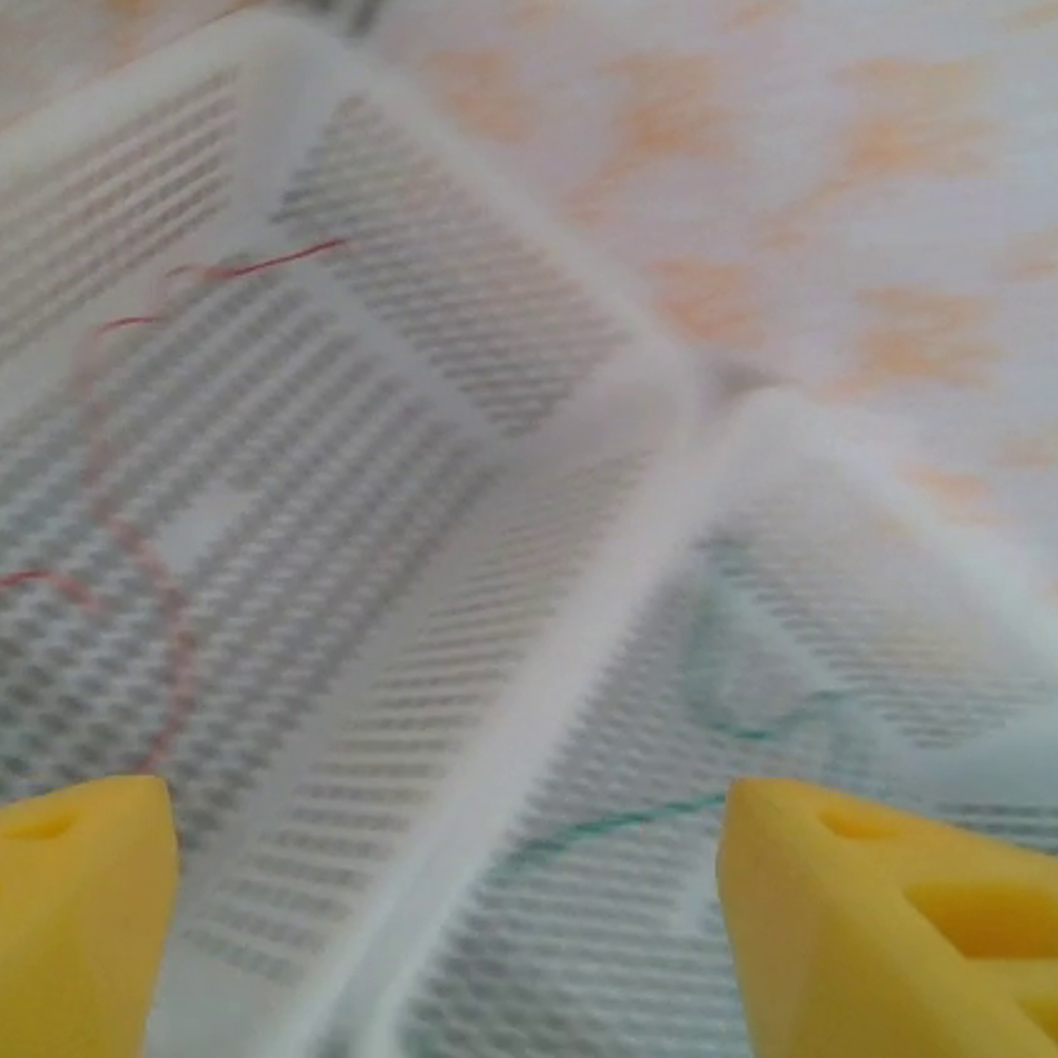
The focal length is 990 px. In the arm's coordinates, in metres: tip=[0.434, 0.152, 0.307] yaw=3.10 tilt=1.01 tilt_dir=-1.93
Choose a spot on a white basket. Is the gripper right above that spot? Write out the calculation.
White basket: pixel (403, 443)
Going straight down, the gripper lands at: (78, 930)
Offset right in the picture ≈ 0.116 m
Offset up in the picture ≈ 0.212 m
Picture right, in the arm's axes = (cos(yaw), sin(yaw)) = (cos(3.10), sin(3.10)) = (-0.999, 0.042)
Picture up, in the arm's axes = (-sin(yaw), cos(yaw)) = (-0.042, -0.999)
Move = offset right × picture right + offset up × picture up = 0.116 × (-0.999, 0.042) + 0.212 × (-0.042, -0.999) = (-0.125, -0.207) m
Goal = tip + move = (0.434, 0.152) + (-0.125, -0.207) = (0.309, -0.055) m
Distance to move = √((-0.125)² + (-0.207)²) = 0.242 m
Lined up (within 0.02 m)? 0.242 ≥ 0.02, so no
